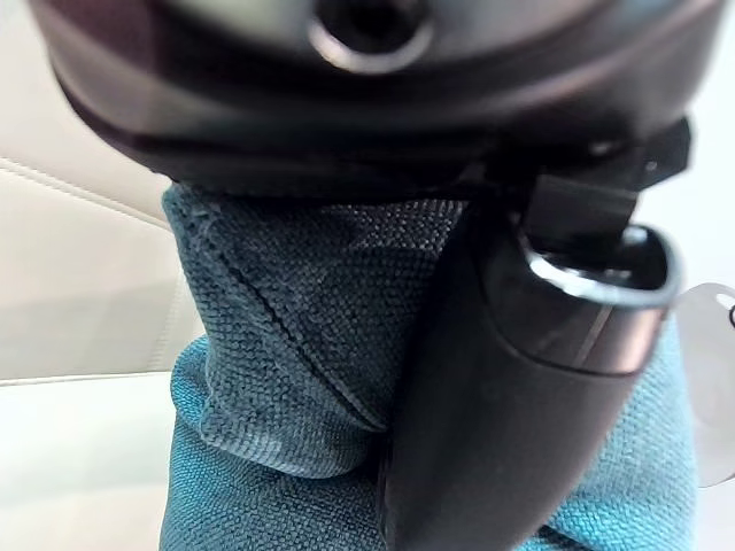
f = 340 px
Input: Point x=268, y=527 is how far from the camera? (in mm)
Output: 79 millimetres
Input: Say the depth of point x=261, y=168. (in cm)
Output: 5.5 centimetres
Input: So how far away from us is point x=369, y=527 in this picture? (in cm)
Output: 7.3 centimetres
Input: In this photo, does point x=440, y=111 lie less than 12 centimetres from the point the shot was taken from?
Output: yes
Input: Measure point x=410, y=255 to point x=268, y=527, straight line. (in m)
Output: 0.070 metres
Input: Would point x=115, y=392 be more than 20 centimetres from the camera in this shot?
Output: yes
